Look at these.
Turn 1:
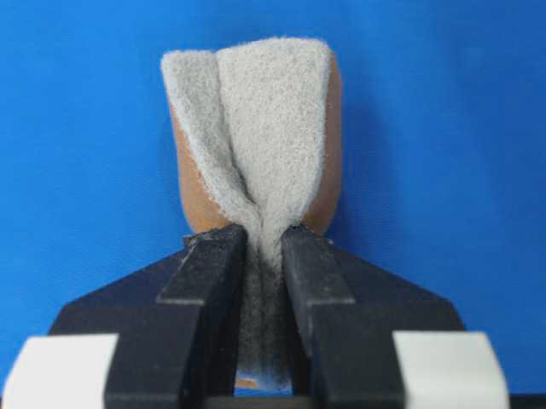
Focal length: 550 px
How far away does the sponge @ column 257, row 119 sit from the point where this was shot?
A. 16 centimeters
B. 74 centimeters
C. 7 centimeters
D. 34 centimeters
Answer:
A
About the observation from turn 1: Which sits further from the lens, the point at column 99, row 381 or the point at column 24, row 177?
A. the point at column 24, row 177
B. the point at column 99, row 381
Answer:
A
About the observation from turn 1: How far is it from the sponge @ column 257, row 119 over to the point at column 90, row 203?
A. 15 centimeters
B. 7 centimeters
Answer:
B
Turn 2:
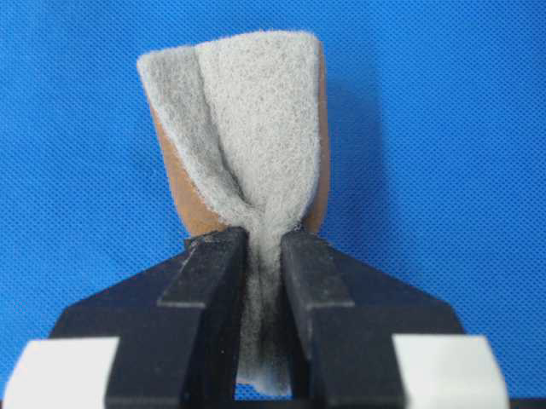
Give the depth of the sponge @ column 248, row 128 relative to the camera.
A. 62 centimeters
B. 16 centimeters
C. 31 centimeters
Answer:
B
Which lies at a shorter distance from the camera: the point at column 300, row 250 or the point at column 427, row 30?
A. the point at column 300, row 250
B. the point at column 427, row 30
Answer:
A
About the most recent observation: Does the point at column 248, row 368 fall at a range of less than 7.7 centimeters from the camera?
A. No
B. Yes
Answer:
A
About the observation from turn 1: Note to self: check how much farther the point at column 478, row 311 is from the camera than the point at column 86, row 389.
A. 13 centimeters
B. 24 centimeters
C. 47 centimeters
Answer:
A
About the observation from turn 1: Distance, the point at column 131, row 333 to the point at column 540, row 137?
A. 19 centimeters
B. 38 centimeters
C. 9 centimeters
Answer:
A
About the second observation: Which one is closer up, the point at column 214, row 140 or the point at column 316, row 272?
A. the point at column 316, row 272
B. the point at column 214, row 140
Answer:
A
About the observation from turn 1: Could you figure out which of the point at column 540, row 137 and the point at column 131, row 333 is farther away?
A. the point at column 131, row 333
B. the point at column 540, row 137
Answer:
B
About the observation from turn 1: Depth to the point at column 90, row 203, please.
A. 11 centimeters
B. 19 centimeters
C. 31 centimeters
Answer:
B
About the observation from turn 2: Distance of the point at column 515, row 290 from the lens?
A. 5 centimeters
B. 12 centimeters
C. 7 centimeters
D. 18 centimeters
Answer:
D
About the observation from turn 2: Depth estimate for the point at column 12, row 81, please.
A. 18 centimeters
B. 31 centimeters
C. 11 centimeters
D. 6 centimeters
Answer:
A
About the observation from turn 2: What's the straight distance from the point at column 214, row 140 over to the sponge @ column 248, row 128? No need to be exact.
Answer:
1 centimeter.
